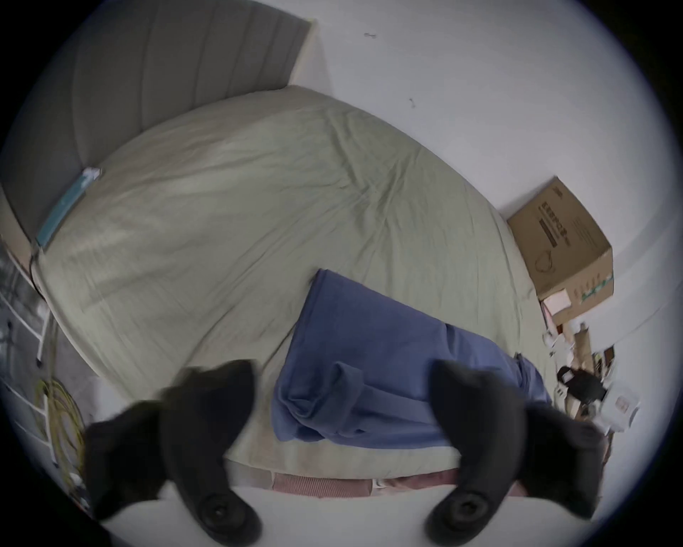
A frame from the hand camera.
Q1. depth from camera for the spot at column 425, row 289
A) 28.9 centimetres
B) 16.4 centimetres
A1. A)

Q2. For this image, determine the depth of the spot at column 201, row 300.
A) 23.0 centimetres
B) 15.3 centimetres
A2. B)

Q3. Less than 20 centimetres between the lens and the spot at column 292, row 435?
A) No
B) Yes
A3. B)

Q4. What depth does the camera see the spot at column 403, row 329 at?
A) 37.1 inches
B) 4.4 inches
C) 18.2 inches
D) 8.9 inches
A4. D)

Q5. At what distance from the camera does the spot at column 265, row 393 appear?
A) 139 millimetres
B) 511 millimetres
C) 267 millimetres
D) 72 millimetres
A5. A)

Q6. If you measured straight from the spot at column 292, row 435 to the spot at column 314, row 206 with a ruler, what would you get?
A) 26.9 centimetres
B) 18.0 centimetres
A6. A)

